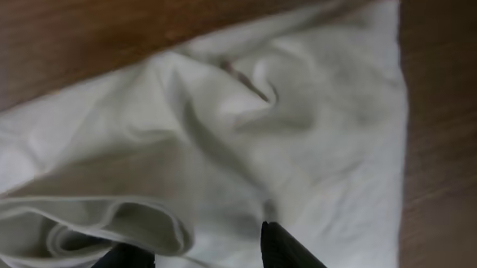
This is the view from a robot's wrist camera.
Aligning the claw with the white fabric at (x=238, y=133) in the tool frame takes 1.1 cm to the right and 2.2 cm up.
The forward offset of the white fabric from the gripper's fingertips along the approach axis is 3.8 cm.
